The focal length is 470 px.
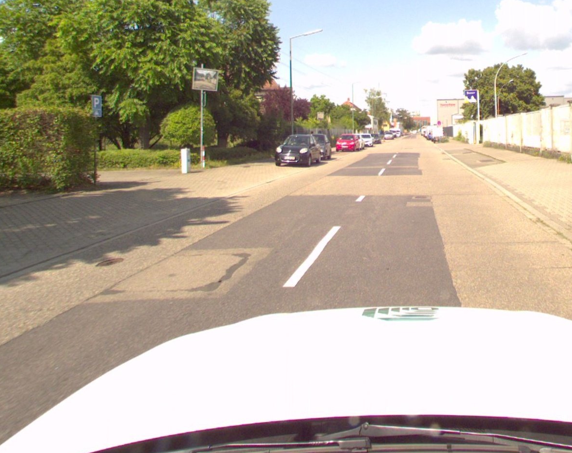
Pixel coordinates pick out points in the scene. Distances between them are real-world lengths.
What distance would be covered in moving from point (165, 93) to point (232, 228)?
51.9ft

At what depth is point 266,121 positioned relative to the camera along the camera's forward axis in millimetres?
31549

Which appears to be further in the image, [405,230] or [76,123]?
[76,123]

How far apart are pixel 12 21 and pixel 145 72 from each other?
8868mm

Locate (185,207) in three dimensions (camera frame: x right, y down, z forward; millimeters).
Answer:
(-2088, -491, 11192)

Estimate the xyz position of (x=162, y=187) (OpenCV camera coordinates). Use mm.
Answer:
(-3439, -1226, 14981)

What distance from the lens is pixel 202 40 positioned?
2197cm

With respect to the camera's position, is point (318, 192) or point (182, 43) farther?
point (182, 43)

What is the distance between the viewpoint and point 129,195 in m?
13.1

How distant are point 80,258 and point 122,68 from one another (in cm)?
1739

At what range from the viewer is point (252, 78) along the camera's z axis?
3109 cm

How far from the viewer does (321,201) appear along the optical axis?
10805 mm

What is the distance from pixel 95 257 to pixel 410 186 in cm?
813

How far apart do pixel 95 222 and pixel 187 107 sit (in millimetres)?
13514

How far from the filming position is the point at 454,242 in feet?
20.7

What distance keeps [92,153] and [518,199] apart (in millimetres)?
11658

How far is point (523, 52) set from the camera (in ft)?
109

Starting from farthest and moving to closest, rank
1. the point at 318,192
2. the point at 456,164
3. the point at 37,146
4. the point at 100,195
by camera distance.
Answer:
1. the point at 456,164
2. the point at 37,146
3. the point at 100,195
4. the point at 318,192

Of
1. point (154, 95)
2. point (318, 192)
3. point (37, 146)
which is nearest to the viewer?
point (318, 192)

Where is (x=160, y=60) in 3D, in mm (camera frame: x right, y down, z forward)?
(-5425, -7255, 21628)

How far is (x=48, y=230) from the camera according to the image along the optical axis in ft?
30.0

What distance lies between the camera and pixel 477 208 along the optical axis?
8737mm

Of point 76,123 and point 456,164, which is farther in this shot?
point 456,164
